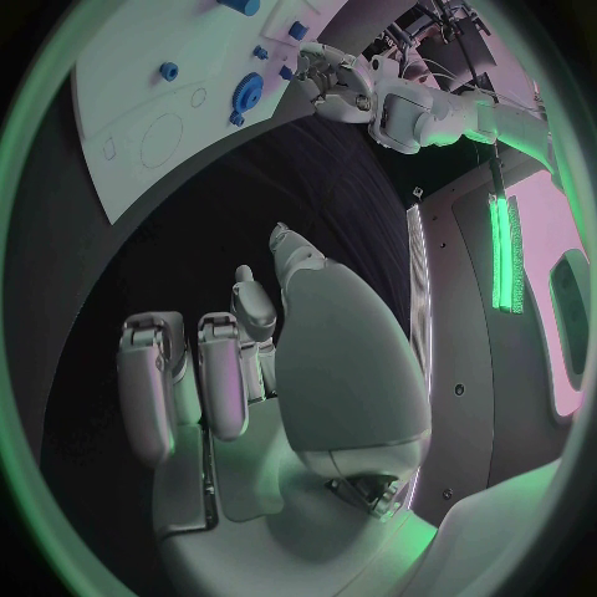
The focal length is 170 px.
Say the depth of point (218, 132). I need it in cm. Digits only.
21.4
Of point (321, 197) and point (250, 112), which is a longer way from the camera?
point (321, 197)
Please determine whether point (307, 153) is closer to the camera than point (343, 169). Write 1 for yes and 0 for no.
1
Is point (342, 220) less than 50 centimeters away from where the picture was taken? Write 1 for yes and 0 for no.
0
